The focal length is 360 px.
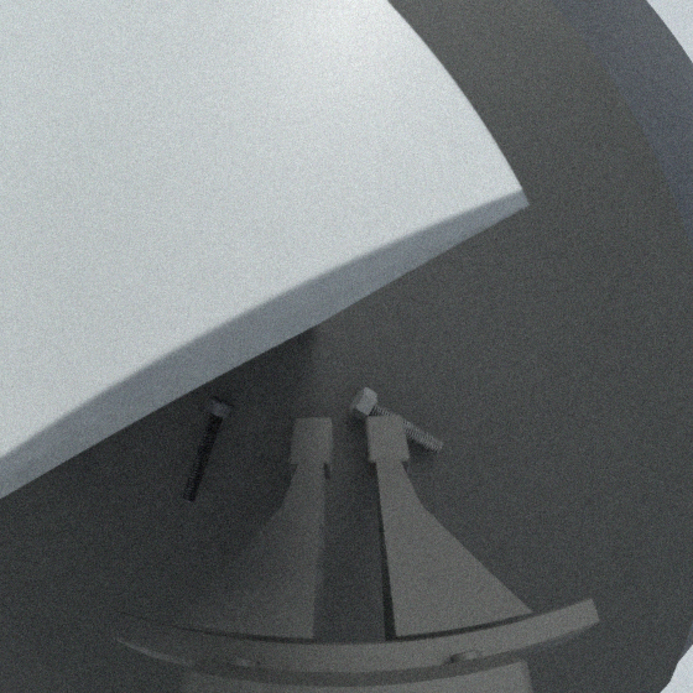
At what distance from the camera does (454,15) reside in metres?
0.117

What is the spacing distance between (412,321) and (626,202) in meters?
0.144

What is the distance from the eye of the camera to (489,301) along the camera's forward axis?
11.5 centimetres

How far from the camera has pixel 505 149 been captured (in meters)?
0.119

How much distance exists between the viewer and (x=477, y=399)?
0.114 meters

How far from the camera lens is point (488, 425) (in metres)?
0.115

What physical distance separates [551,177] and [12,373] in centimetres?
16.8

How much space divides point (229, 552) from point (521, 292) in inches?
5.26

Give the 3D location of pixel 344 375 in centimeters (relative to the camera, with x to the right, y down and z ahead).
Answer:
(-0.1, 0.9, 10.5)

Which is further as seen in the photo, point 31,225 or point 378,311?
point 378,311

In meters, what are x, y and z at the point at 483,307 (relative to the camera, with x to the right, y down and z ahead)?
(0.046, -0.013, 0.115)

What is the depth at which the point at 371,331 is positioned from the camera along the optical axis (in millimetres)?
107

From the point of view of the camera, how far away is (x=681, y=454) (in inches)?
5.76

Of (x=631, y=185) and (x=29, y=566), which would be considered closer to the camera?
(x=29, y=566)

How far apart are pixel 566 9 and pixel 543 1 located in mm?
2041

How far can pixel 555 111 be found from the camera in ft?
0.414

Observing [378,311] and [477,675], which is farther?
[378,311]
